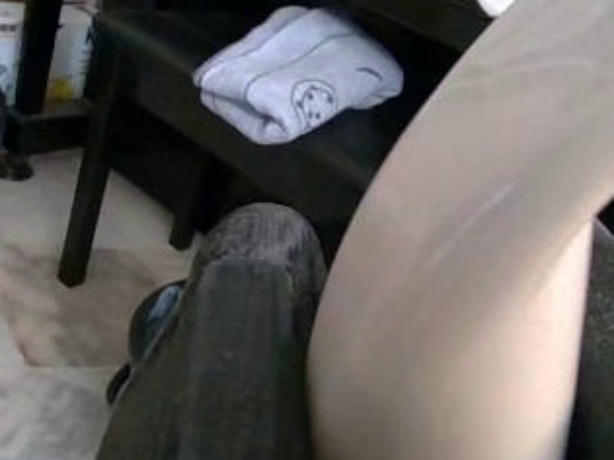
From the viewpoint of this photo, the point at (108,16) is 105cm away.
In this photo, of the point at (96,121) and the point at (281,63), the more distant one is the point at (96,121).
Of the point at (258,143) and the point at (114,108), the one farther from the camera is the point at (114,108).
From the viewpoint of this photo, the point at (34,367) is 109cm away.
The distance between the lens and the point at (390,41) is 102cm.
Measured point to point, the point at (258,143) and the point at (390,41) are 25cm apart.
